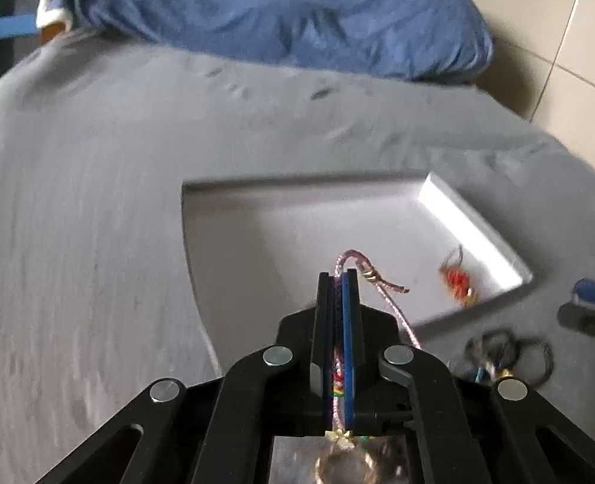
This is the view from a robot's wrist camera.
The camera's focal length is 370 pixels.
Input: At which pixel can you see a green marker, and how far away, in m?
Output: green marker not found
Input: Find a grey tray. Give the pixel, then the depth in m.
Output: (482, 230), 0.357m
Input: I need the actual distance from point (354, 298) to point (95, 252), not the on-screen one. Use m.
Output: 0.265m
